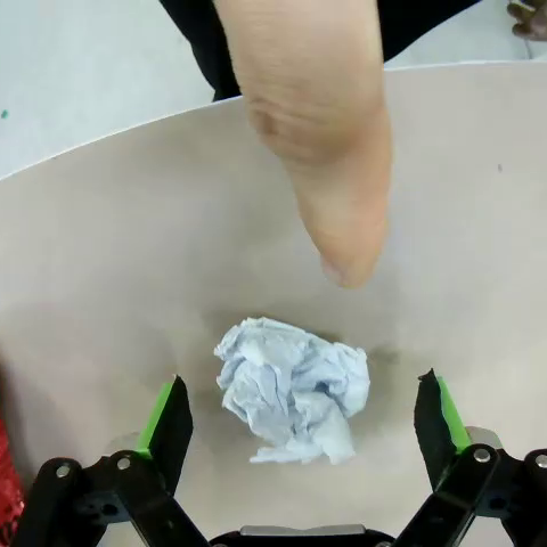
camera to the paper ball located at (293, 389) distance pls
Around 13.7 cm.
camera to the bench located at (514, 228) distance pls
Around 15.7 cm.
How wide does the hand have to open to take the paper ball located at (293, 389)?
Close to 5.3 cm.
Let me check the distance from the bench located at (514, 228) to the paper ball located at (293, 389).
I'd say 11.5 cm.
